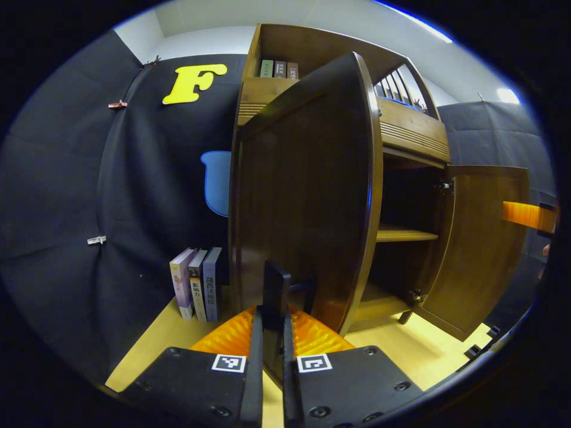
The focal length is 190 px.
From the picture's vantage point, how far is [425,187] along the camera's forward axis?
474 millimetres

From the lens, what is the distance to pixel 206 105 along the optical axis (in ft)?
2.153

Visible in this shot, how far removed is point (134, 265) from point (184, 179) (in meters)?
0.536

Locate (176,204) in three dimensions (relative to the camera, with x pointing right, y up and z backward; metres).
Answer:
(-0.456, 0.046, -0.704)

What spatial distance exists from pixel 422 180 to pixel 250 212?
1.799ft

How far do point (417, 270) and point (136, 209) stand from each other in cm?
111.2

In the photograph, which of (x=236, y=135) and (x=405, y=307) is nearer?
(x=236, y=135)

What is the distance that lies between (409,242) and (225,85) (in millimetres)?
1053

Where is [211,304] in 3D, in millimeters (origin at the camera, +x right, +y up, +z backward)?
(-221, -313, -487)

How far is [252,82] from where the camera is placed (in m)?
0.303

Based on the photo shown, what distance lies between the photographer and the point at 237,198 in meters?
0.346

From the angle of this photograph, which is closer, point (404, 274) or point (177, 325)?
point (177, 325)

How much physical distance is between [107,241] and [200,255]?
22.06 inches

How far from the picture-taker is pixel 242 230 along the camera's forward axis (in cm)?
33.0

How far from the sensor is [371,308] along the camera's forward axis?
1.680 feet

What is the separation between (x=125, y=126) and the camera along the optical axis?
1.787 feet

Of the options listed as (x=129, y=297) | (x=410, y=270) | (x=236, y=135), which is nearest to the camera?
(x=236, y=135)

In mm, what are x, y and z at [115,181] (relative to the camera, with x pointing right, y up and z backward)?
(-744, 174, -579)

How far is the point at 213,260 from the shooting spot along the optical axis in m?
0.495

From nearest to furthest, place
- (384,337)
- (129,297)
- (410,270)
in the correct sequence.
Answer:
(384,337)
(410,270)
(129,297)

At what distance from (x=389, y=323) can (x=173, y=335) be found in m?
0.724

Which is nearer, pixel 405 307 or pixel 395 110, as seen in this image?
pixel 395 110

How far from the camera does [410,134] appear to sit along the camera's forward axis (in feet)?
1.134
